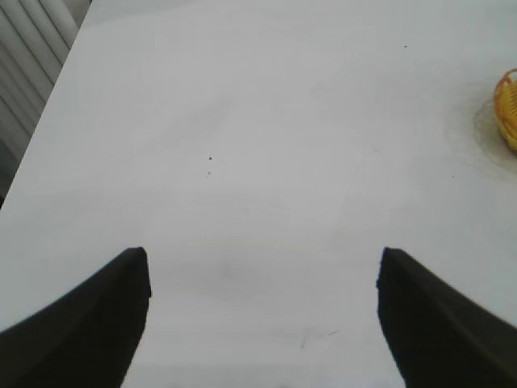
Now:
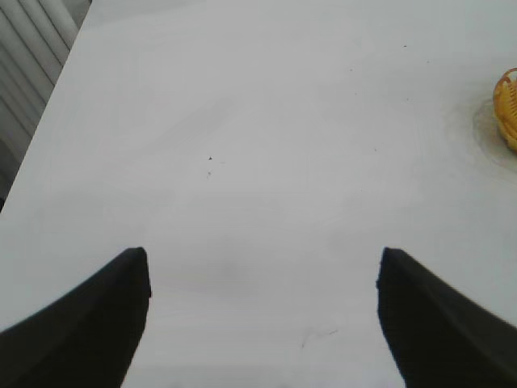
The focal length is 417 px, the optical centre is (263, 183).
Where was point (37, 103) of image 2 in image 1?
[37, 102]
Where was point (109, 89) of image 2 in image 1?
[109, 88]
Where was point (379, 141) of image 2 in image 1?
[379, 142]
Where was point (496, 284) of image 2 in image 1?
[496, 284]
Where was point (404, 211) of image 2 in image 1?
[404, 211]
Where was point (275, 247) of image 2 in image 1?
[275, 247]
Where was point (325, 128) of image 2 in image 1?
[326, 128]
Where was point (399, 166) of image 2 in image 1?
[399, 166]
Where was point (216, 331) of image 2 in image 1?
[216, 331]
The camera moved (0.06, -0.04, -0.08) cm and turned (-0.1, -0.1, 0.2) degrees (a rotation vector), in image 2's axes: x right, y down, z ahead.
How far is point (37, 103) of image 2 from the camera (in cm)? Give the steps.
Match in image 1: (37, 102)
Lens distortion: small
Corrected for the turn = (37, 102) rotated by (0.1, 0.1, -0.2) degrees = (38, 102)
Disparity in x = 38 - 37 = 1 px, too small to triangulate
Depth ≈ 80.3 cm
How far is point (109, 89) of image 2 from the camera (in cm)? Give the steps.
Match in image 1: (109, 88)
Lens distortion: small
Corrected for the turn = (109, 88) rotated by (0.1, 0.1, -0.2) degrees = (109, 88)
Disparity in y = 88 - 89 = -1 px, too small to triangulate
Depth ≈ 50.5 cm
